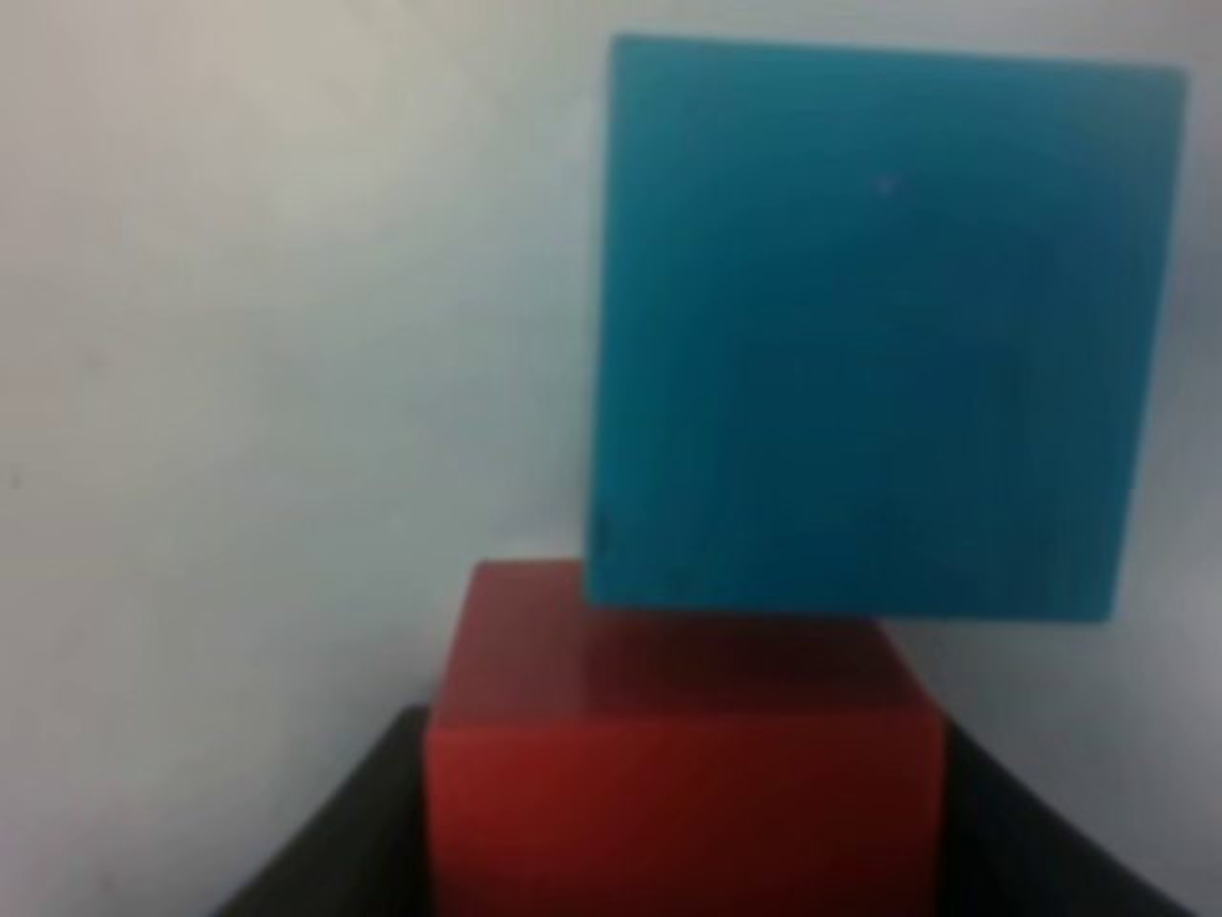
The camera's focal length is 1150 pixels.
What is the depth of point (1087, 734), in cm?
11.1
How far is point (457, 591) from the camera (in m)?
0.127
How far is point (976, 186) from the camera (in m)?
0.081
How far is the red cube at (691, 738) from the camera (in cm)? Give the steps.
Real size ≈ 4.5 cm
Opposite edges: (426, 738), (946, 738)
Size in the image = 946 - 426 = 520 px
Depth = focal length · real size / size in the image = 1150 · 4.5 / 520 = 10.0 cm
